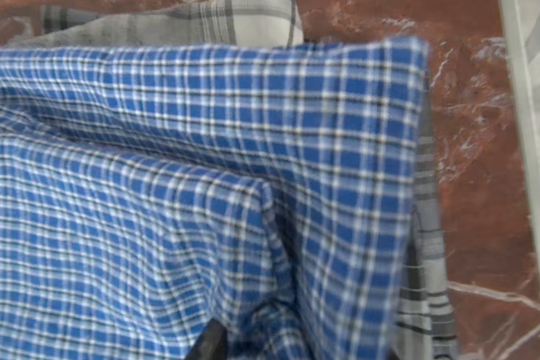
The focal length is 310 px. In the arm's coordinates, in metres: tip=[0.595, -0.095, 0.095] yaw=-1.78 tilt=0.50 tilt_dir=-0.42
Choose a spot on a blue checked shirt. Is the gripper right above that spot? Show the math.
Blue checked shirt: at (101, 198)
Where the gripper would land: (275, 253)
Gap right in the image ≈ -0.062 m
Gap up in the image ≈ 0.036 m
Image right, in the arm's axes = (cos(yaw), sin(yaw)) = (cos(-1.78), sin(-1.78)) = (-0.208, -0.978)
Image up, in the arm's axes = (-sin(yaw), cos(yaw)) = (0.978, -0.208)
Move = gap right × image right + gap up × image up = -0.062 × (-0.208, -0.978) + 0.036 × (0.978, -0.208) = (0.048, 0.053) m
Goal = tip + move = (0.595, -0.095) + (0.048, 0.053) = (0.643, -0.042) m
Distance to move = √(0.048² + 0.053²) = 0.072 m
Lined up (within 0.02 m)? 0.072 ≥ 0.02, so no
